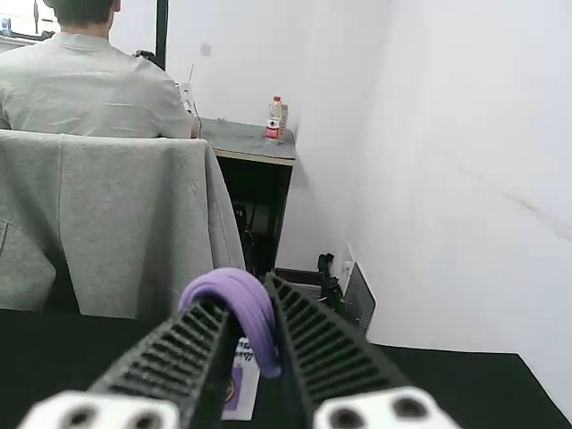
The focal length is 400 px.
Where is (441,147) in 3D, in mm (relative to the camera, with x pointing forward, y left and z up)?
(1061, -421, 167)

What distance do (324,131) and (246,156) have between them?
381 mm

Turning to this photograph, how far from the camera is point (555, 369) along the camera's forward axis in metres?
0.608

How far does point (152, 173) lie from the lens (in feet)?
2.492

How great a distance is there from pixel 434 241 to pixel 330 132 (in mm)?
895

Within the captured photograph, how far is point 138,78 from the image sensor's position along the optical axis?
935mm

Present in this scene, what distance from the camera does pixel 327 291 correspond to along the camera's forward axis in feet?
5.647

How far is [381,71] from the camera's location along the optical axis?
163.4cm

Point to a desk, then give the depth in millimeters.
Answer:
[236, 143], 1773 millimeters

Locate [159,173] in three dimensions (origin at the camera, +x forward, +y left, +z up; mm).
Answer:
(772, 230, 71)

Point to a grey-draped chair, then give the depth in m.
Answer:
(106, 223), 0.736 m

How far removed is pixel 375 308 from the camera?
1.320m

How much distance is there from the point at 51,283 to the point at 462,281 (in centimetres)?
82.9

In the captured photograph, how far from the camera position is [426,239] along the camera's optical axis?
1061 millimetres

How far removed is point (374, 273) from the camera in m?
1.377

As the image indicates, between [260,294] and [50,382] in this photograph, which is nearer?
[260,294]

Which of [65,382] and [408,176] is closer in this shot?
[65,382]

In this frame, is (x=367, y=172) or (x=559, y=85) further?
(x=367, y=172)

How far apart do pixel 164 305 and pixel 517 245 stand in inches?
28.41

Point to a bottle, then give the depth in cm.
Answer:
(273, 117), 185.3 cm
